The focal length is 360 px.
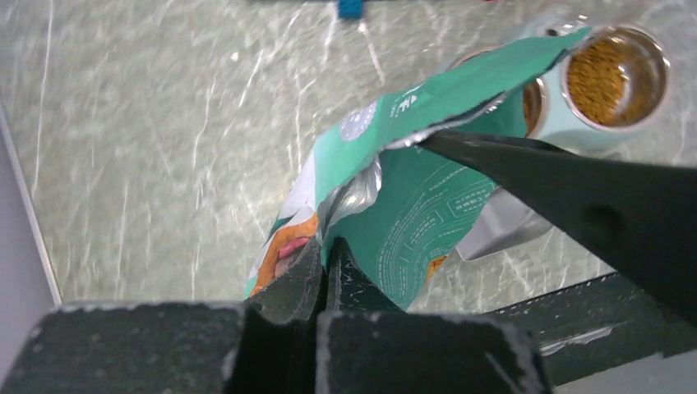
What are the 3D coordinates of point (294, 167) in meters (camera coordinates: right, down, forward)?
(-0.071, -0.043, 0.474)

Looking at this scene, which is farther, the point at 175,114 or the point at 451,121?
the point at 175,114

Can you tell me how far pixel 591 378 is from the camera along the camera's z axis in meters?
0.46

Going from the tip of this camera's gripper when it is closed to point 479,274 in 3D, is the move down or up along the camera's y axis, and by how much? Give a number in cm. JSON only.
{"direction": "down", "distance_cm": 8.3}

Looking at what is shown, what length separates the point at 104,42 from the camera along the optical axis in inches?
18.95

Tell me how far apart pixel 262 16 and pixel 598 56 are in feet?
1.44

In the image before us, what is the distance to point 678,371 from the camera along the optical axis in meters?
0.46

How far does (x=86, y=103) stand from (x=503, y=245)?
59.5 centimetres

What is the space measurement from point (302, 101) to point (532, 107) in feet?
0.96

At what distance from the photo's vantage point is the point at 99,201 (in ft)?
1.56

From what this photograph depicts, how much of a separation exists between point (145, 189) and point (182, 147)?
0.246ft

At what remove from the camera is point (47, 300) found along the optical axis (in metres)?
0.47

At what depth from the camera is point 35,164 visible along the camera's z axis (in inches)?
18.86

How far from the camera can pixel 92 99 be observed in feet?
1.57

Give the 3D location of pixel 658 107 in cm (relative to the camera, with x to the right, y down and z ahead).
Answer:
(37.1, -11.0, 41.9)

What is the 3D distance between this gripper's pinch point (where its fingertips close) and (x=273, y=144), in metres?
0.35

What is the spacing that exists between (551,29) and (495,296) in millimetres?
338

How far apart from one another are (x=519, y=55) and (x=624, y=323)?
1.650 feet

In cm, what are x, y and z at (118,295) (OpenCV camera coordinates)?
(-30.9, 12.9, 47.4)

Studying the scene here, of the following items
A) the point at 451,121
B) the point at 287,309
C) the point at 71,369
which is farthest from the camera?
the point at 451,121

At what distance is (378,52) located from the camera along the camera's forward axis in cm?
47.7

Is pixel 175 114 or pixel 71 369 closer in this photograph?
pixel 71 369

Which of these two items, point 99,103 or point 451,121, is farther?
point 99,103

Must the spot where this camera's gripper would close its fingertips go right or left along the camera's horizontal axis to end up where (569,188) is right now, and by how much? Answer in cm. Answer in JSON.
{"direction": "right", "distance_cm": 5.2}

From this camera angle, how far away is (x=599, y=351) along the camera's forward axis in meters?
0.46

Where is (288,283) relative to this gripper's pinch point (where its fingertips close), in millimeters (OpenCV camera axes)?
(-9, 4, -58)

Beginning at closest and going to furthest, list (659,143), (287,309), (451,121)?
1. (287,309)
2. (451,121)
3. (659,143)
